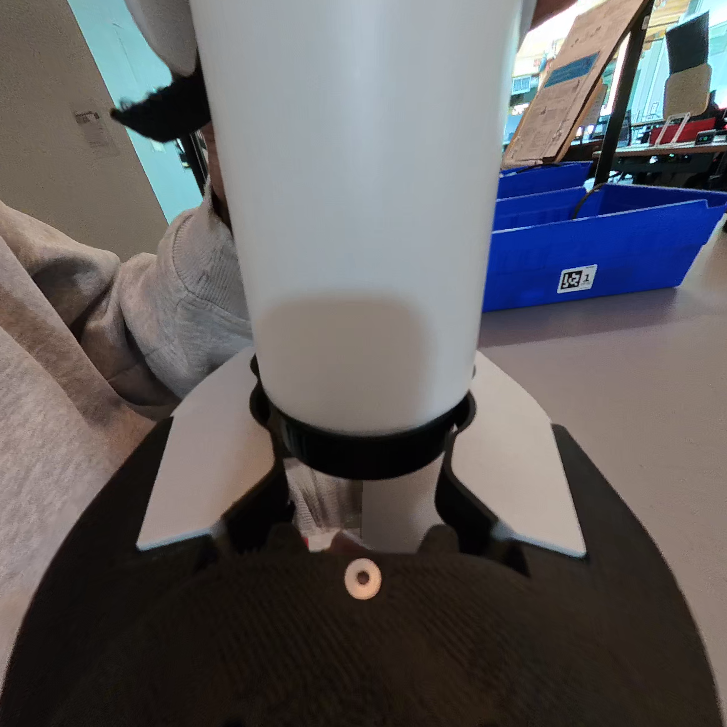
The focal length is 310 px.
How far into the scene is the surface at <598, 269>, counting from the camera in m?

About 0.369 m

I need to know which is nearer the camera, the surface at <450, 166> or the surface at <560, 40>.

The surface at <450, 166>

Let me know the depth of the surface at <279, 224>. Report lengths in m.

About 0.066 m

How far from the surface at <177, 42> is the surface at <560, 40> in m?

About 6.875 m

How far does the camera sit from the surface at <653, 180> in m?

About 2.507 m

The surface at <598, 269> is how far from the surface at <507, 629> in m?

About 0.441 m

